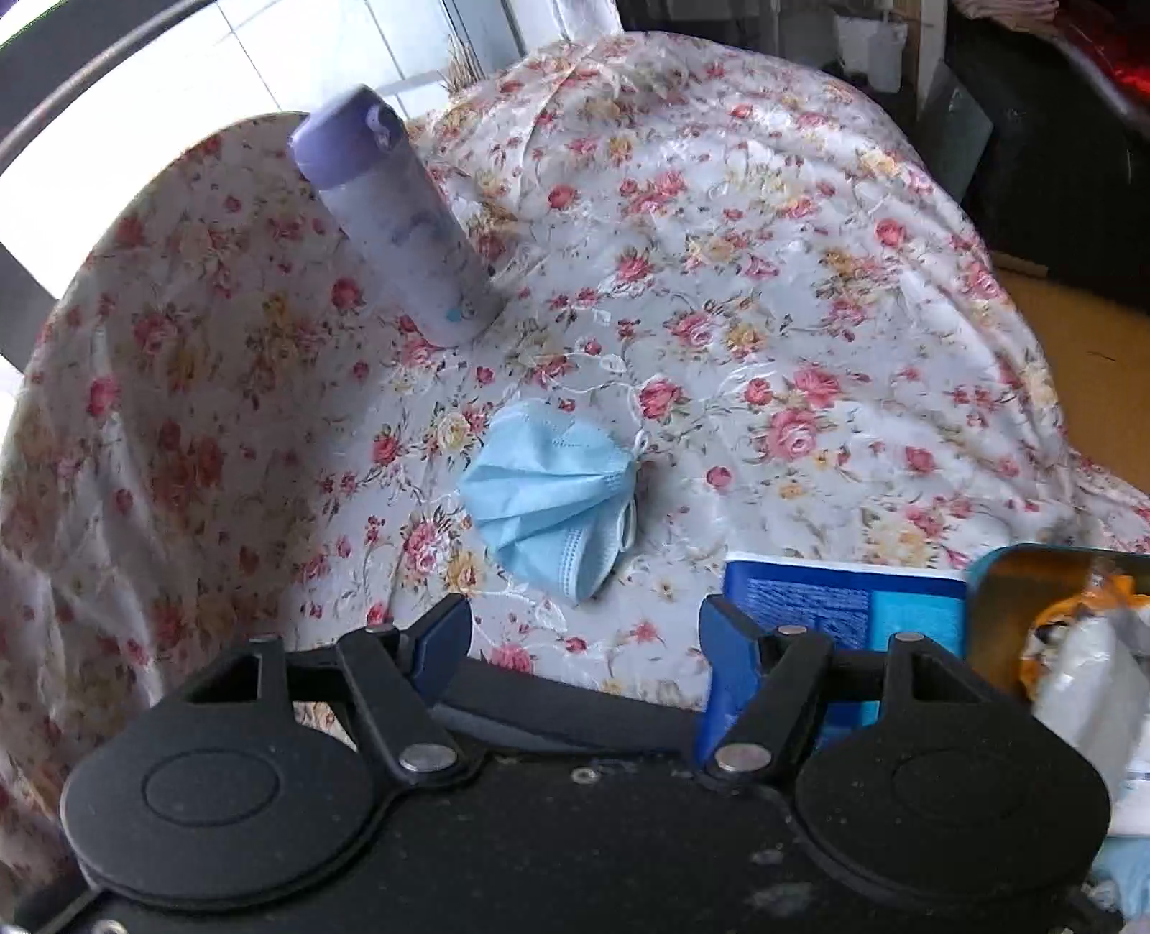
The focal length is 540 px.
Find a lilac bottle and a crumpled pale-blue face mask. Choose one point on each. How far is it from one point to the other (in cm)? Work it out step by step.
Lilac bottle: pixel (403, 238), depth: about 27.3 cm
Crumpled pale-blue face mask: pixel (554, 504), depth: about 24.2 cm
Gap across the image: about 17.3 cm
Depth gap = 27.3 - 24.2 = 3.1 cm
Distance = sqrt(gap across the image^2 + depth gap^2) = sqrt(17.3^2 + 3.1^2) = 17.6 cm
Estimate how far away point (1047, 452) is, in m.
0.246
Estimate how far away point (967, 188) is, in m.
0.623
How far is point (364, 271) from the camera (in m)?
0.352
